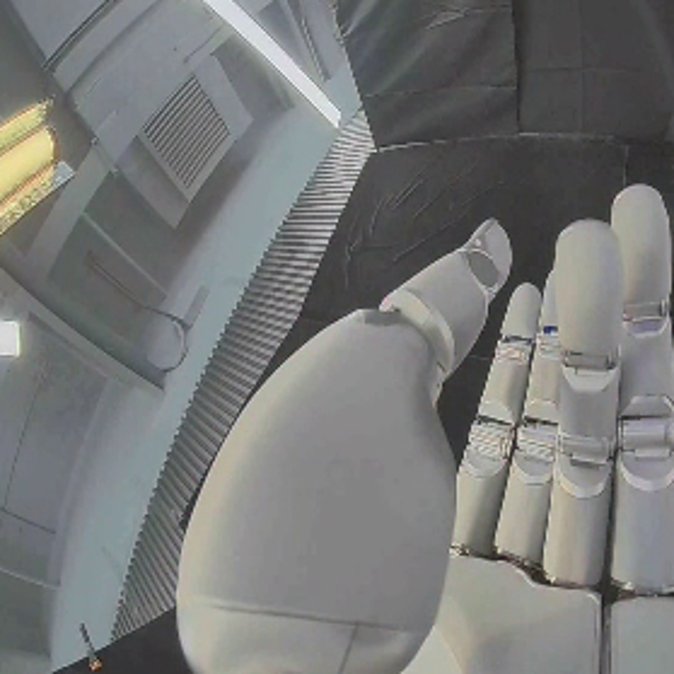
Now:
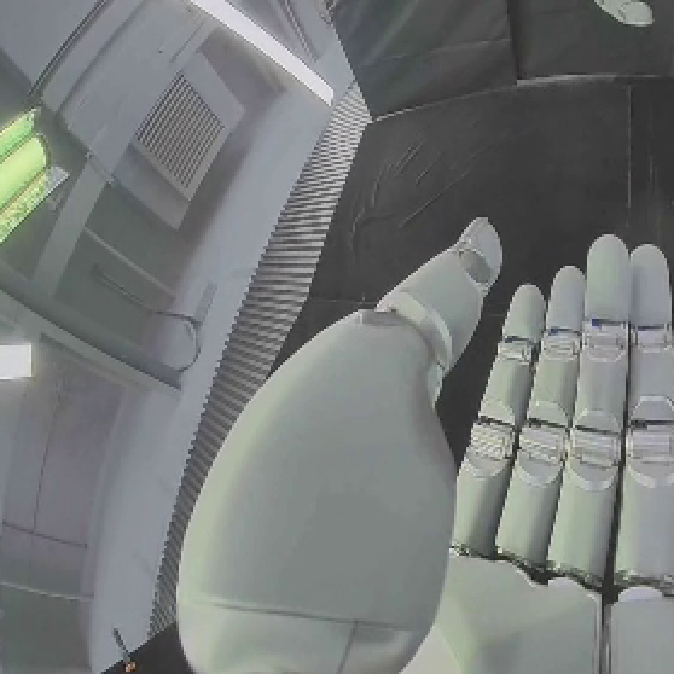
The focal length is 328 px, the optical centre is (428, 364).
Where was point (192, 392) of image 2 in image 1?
[174, 394]
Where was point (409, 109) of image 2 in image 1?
[412, 144]
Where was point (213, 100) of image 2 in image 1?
[222, 105]
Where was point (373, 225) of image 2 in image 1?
[368, 255]
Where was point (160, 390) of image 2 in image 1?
[143, 387]
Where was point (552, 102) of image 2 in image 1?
[550, 155]
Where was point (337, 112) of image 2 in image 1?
[341, 136]
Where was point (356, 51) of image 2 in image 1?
[366, 80]
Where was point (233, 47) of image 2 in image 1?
[246, 55]
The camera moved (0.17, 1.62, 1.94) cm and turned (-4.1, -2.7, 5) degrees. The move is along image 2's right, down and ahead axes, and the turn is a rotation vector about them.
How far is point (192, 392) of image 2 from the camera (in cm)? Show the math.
In image 1: (174, 394)
Lens distortion: too large to triangulate
Estimated depth ≈ 143.7 cm
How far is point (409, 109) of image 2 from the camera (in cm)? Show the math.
In image 1: (412, 144)
Lens distortion: too large to triangulate
Estimated depth ≈ 123.3 cm
